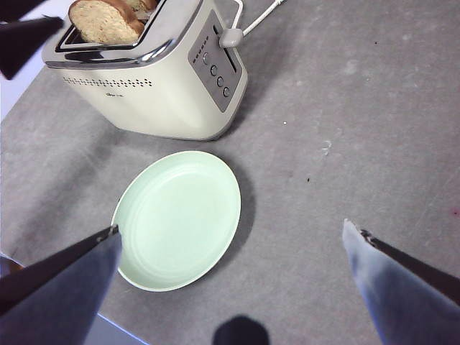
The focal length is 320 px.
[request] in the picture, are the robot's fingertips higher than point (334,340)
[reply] yes
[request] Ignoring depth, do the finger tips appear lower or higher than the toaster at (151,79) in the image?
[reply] lower
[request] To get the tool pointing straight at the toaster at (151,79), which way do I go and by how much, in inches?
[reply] left: 3.9 inches, then up: 1.4 inches
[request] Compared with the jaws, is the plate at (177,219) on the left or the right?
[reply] left
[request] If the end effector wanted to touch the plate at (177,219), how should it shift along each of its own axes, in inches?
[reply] left: 3.2 inches, then down: 6.1 inches, then forward: 11.2 inches
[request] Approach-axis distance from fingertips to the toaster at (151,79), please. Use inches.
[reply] 11.1 inches
